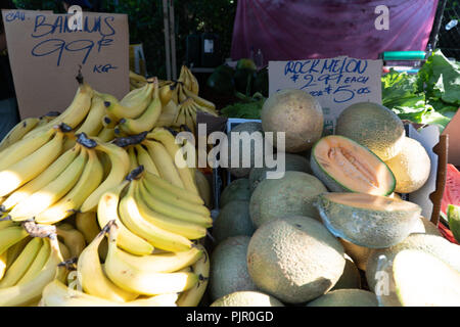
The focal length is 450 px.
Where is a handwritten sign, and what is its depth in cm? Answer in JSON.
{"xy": [329, 82], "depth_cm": 107.5}
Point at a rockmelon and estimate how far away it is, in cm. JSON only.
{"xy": [367, 218], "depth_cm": 65.1}
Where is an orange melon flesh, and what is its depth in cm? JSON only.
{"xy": [351, 167], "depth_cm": 80.0}
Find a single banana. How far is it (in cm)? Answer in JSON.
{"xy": [85, 299], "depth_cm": 58.4}
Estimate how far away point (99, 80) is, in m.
1.068
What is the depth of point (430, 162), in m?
0.902
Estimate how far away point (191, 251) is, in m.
0.678
